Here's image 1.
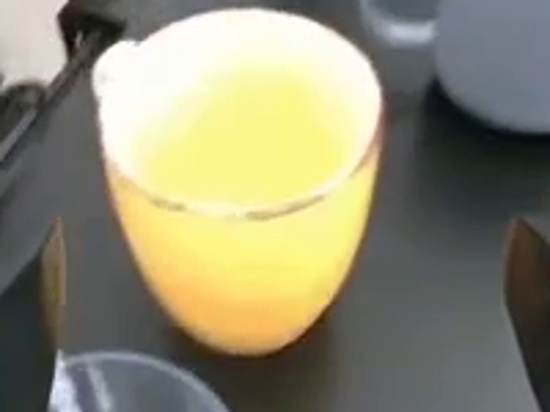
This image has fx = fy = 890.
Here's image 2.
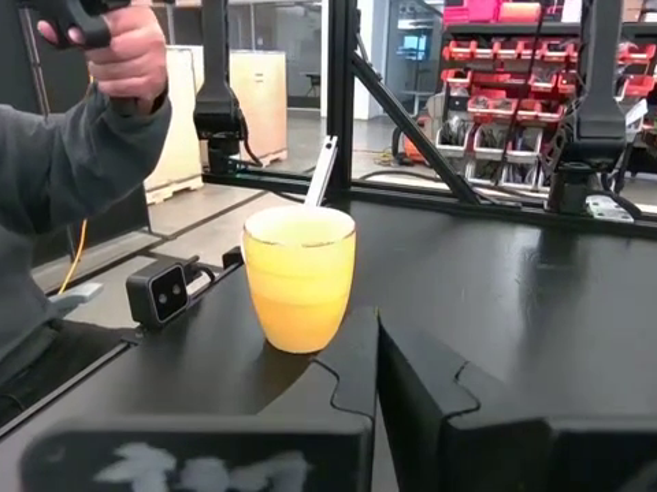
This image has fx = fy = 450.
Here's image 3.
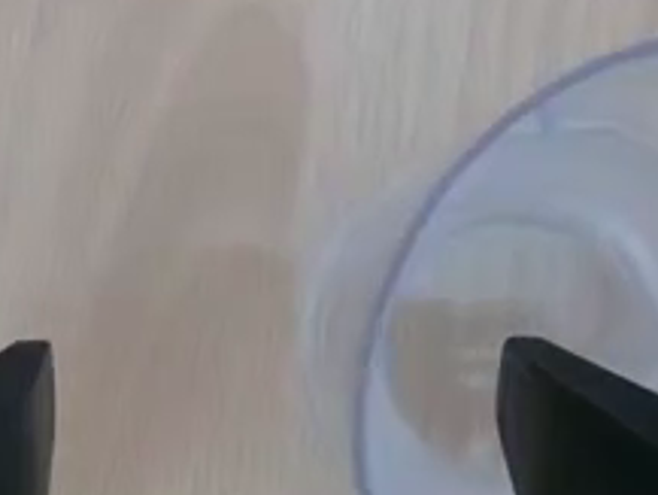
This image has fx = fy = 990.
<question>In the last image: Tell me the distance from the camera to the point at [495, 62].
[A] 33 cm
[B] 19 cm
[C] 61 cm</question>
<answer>B</answer>
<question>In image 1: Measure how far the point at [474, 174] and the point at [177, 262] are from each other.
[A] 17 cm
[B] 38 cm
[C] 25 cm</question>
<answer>A</answer>
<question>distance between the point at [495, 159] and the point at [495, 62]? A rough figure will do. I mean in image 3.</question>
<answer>2 cm</answer>
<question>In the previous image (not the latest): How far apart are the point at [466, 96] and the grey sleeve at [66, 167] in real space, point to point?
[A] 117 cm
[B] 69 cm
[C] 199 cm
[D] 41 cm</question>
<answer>C</answer>
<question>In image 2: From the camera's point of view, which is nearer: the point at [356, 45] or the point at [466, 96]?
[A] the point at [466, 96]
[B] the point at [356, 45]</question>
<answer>B</answer>
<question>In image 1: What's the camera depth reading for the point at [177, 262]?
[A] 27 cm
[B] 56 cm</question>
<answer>A</answer>
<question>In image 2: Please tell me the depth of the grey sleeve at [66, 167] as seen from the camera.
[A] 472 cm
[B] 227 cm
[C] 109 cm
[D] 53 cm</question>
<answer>D</answer>
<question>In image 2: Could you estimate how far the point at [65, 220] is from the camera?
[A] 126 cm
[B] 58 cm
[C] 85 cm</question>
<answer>B</answer>
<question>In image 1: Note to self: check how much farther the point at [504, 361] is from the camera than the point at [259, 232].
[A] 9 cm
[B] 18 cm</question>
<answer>A</answer>
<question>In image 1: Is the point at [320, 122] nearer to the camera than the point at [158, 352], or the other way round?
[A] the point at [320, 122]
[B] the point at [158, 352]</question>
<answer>A</answer>
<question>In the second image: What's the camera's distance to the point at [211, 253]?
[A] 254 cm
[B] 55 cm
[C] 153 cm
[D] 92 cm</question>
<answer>A</answer>
